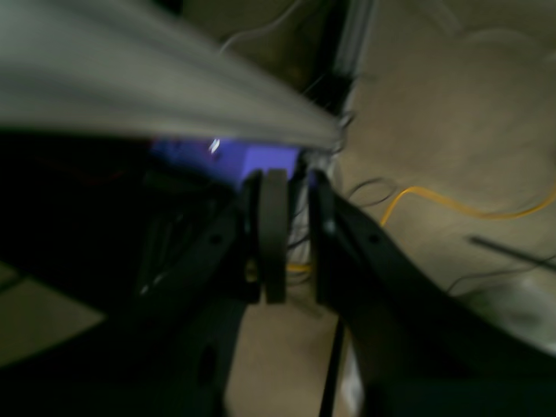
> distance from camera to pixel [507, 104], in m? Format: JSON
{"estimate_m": 0.699}
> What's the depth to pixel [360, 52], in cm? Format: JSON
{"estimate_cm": 72.8}
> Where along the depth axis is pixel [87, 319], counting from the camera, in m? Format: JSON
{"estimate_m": 1.257}
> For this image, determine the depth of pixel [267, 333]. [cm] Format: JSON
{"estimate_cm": 101.1}
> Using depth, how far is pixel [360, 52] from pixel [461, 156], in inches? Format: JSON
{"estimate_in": 13.6}
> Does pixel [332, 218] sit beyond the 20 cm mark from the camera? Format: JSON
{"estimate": false}
